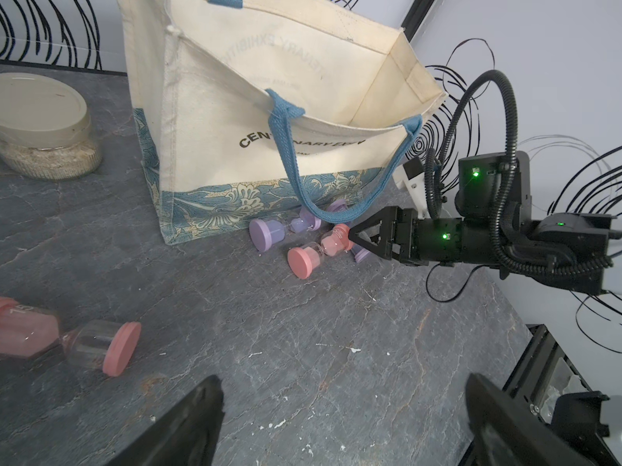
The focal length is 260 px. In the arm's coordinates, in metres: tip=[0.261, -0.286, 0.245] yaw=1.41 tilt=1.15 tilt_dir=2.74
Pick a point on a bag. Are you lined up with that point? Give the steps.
Bag: at (250, 122)
Going straight down, the gripper lands at: (234, 417)
Gap right in the picture: about -0.061 m, after correcting for the viewing angle (in raw pixels, the point is right of the landing spot)
Gap up in the picture: about 0.214 m
Picture right, in the arm's axes = (cos(yaw), sin(yaw)) = (cos(1.41), sin(1.41)) = (0.160, 0.987)
Picture up, in the arm's axes = (-sin(yaw), cos(yaw)) = (-0.987, 0.160)
Move = gap right * picture right + gap up * picture up = -0.061 * (0.160, 0.987) + 0.214 * (-0.987, 0.160) = (-0.221, -0.026) m
New position = tip + move = (0.261, -0.286) + (-0.221, -0.026) = (0.040, -0.312) m
Distance to move = sqrt((-0.221)^2 + (-0.026)^2) = 0.223 m
Lined up (within 0.02 m)? 0.223 >= 0.02, so no
